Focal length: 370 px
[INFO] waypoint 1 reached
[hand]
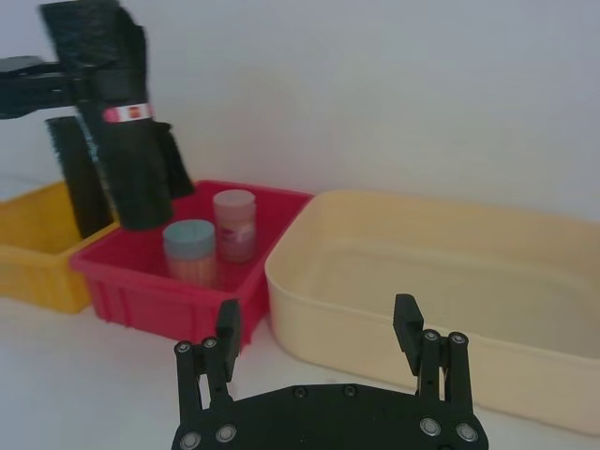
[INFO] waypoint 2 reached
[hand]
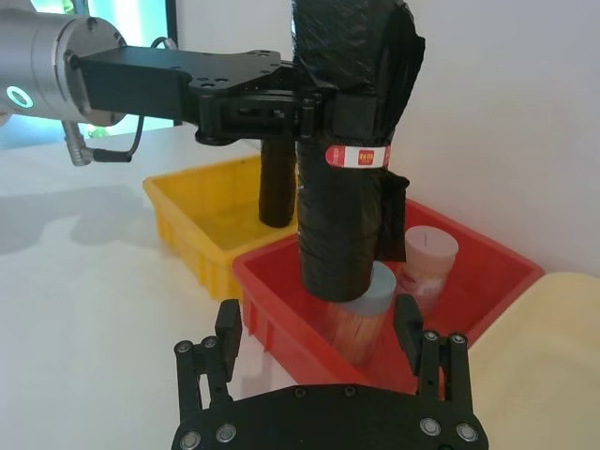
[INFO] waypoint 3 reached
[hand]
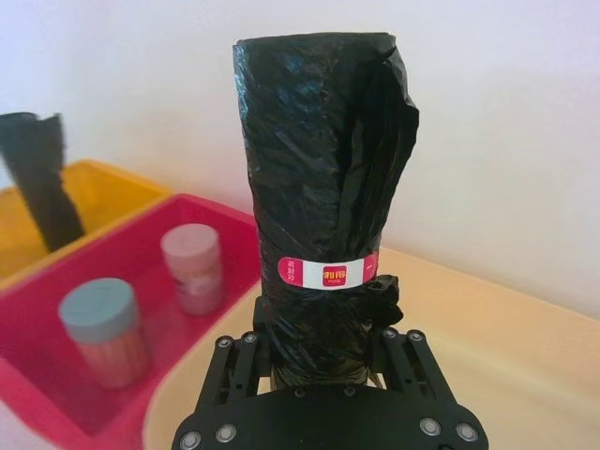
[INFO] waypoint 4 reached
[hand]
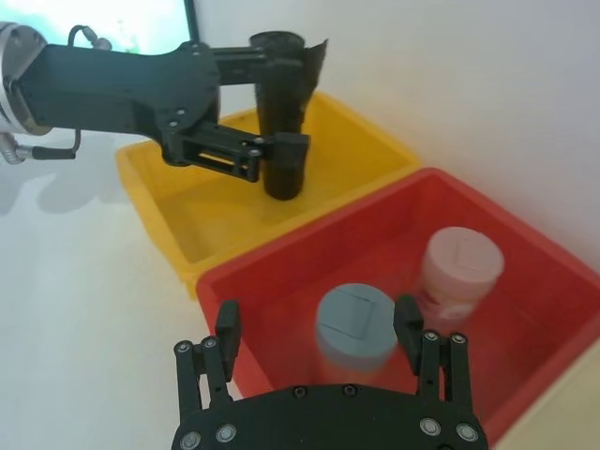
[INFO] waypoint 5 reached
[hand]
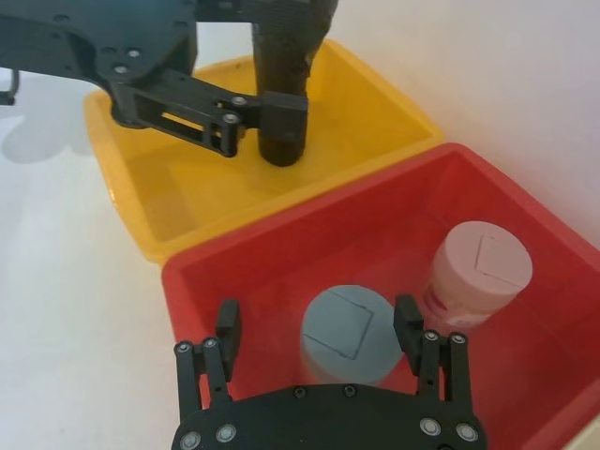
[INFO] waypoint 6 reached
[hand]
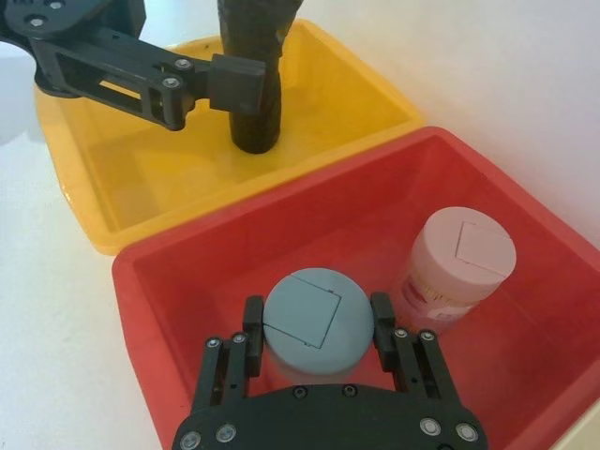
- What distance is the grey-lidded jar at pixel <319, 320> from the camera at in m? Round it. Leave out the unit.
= 0.16
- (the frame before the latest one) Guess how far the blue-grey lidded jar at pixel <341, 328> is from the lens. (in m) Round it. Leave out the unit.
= 0.18
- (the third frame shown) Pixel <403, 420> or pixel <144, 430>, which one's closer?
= pixel <403, 420>
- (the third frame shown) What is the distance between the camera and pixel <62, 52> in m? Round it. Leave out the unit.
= 0.51
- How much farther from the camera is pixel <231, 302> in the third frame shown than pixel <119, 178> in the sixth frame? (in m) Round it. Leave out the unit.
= 0.08
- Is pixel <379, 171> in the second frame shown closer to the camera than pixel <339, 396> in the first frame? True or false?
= False.
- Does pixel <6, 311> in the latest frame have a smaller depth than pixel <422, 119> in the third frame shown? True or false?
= True.
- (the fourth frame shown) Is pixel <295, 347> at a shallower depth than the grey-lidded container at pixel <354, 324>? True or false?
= False.
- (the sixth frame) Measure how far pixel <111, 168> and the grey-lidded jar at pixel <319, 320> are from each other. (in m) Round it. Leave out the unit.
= 0.25
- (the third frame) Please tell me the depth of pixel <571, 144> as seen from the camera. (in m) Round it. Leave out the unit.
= 0.26
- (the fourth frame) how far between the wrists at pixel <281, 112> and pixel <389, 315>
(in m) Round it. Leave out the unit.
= 0.20
